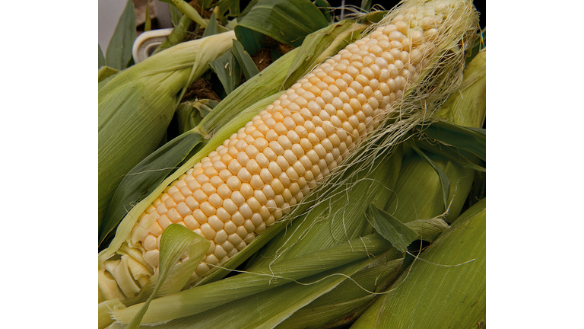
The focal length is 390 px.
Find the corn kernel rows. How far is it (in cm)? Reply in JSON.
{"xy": [291, 142], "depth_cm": 18.6}
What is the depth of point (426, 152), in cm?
22.3
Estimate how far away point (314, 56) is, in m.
0.231
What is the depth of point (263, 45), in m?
0.275
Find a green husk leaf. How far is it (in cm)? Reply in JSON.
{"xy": [254, 280], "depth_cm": 17.5}
